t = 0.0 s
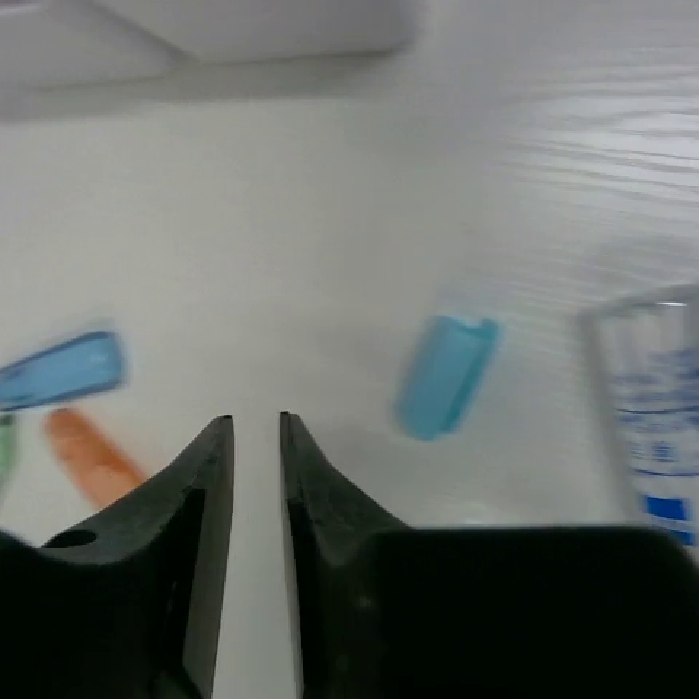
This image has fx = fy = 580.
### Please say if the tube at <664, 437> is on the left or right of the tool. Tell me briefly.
Right!

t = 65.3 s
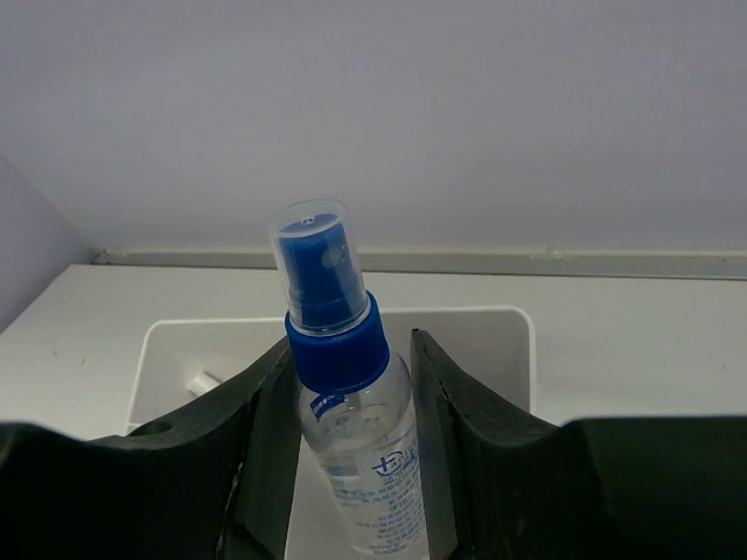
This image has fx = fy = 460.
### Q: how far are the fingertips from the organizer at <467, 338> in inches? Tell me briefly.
2.4 inches.

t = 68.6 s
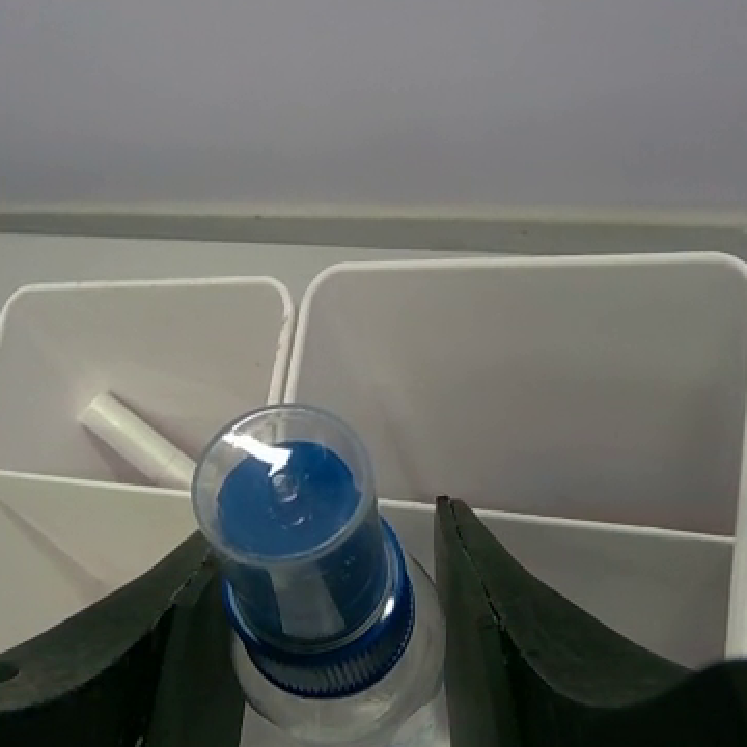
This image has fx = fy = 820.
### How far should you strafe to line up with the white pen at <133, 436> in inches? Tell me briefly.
Looks like 2.7 inches left.

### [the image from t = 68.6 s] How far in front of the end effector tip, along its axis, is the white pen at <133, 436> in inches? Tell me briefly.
Roughly 2.9 inches.

